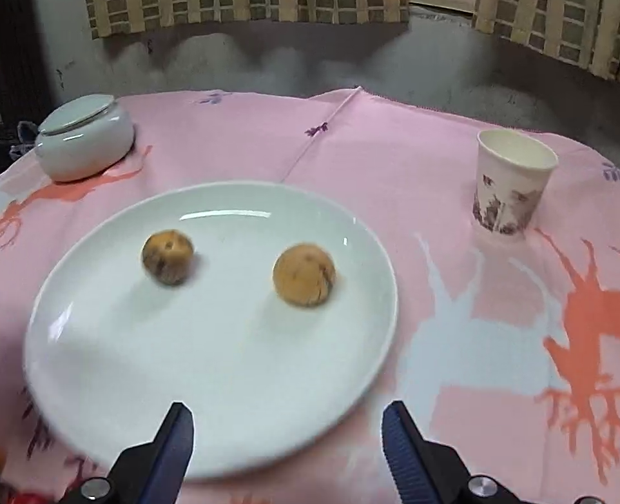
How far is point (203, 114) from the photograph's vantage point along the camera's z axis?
0.530 meters

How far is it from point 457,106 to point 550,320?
77.9 cm

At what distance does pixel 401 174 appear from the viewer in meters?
0.389

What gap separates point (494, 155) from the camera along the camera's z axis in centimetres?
27.5

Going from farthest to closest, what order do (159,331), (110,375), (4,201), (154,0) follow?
(154,0) → (4,201) → (159,331) → (110,375)

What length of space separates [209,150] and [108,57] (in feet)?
3.311

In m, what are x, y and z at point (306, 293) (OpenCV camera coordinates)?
(-0.002, 0.026, 0.249)

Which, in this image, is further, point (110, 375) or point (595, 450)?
point (110, 375)

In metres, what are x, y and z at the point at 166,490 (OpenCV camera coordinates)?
(-0.035, 0.057, 0.079)

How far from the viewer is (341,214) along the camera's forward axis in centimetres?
29.9

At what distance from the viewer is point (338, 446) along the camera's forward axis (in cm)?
19.3

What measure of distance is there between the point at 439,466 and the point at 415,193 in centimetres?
31.4

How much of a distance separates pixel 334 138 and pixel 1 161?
1.443m

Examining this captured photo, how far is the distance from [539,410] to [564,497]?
5.6 centimetres

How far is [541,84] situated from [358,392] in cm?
90.7

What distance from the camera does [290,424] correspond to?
0.629 ft

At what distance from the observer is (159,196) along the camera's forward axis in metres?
0.327

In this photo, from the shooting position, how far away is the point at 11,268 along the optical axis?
1.023 ft

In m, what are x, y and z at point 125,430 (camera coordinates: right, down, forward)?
(-0.107, 0.100, 0.193)

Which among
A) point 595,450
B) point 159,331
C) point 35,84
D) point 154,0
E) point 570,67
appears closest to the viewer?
point 595,450

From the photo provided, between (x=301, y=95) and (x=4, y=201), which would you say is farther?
(x=301, y=95)

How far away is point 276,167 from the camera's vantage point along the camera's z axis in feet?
1.323

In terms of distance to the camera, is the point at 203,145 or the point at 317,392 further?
the point at 203,145
